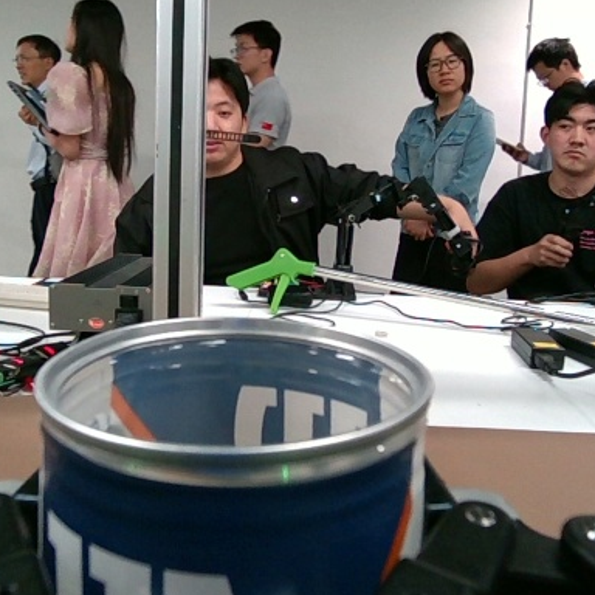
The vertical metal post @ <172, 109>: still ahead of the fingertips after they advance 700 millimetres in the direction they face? no
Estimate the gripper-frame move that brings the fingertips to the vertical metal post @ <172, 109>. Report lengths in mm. Go 89 millimetres to the left, 143 millimetres up and 376 millimetres forward.
